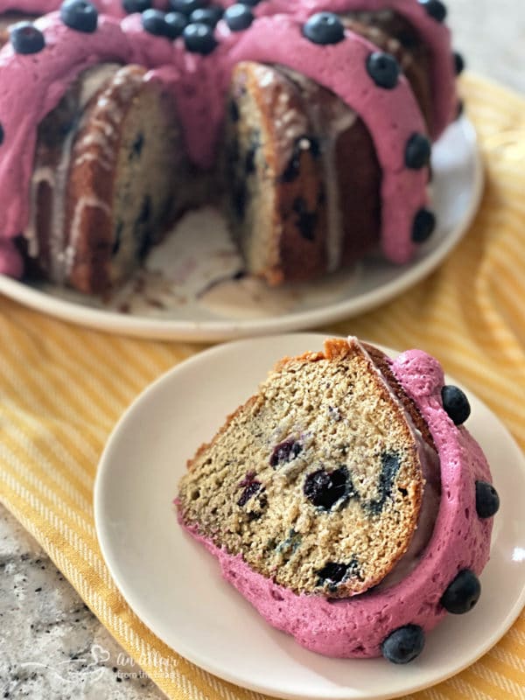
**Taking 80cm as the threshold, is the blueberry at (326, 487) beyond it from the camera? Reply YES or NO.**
NO.

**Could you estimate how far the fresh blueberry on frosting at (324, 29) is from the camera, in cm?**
51.0

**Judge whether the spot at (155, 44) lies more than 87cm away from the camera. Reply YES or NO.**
NO.

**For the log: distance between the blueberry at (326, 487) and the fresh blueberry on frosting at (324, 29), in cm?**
19.5

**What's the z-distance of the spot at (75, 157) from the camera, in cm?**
51.0

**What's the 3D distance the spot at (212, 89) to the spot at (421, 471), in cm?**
22.5

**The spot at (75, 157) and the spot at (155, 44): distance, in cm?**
6.9

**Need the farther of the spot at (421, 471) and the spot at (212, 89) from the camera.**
spot at (212, 89)

